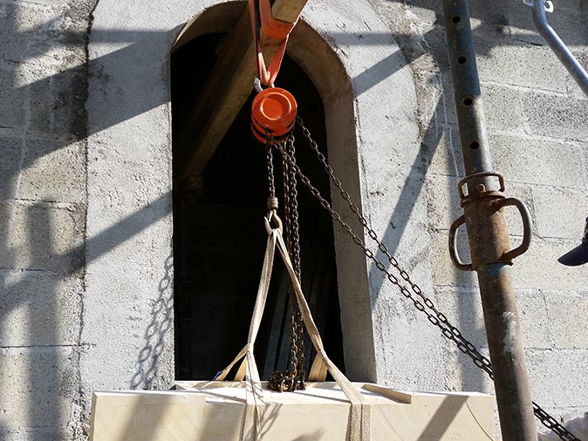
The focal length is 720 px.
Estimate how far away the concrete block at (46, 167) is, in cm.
260.7
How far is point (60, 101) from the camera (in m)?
2.693
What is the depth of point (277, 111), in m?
2.273
